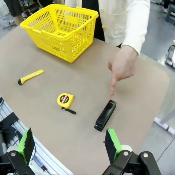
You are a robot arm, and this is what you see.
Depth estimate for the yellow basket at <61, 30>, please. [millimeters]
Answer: It's roughly 795 mm from the lens.
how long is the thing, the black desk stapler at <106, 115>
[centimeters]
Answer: I'd say 11.9 cm.
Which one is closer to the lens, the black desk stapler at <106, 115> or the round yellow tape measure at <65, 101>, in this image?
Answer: The black desk stapler is nearer the lens.
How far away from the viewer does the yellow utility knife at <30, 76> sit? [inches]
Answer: Around 25.5 in.
